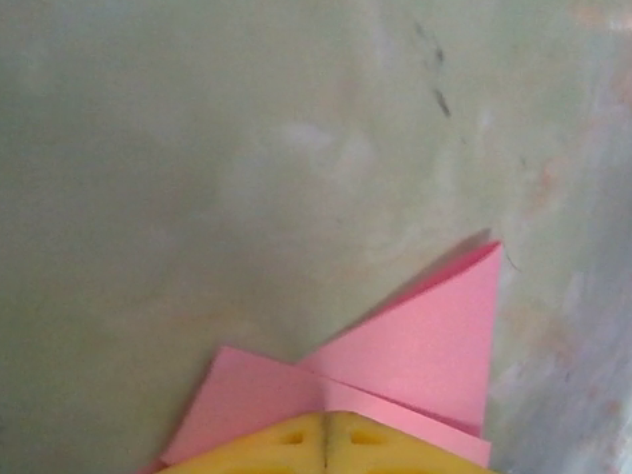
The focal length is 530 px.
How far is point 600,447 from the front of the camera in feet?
0.883

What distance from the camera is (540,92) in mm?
113

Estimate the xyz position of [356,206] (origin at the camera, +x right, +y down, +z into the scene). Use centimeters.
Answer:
(0.6, -0.5, 8.3)

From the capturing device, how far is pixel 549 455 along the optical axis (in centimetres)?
20.6

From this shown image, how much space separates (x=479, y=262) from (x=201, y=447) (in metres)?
0.069

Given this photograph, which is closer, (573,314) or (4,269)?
(4,269)

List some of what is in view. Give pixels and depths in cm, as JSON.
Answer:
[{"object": "paper", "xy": [424, 345], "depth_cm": 10.6}]

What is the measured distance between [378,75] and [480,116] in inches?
1.21

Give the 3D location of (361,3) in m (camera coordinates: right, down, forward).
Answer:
(0.006, -0.032, 0.072)

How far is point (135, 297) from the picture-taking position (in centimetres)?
6.2

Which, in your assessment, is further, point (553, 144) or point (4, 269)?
point (553, 144)

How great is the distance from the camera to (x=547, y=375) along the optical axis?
0.173 m

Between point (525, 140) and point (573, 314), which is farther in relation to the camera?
point (573, 314)

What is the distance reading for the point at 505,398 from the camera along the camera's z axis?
6.05 inches

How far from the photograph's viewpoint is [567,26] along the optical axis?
0.369ft

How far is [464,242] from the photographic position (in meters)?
0.109

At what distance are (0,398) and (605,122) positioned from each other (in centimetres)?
15.1
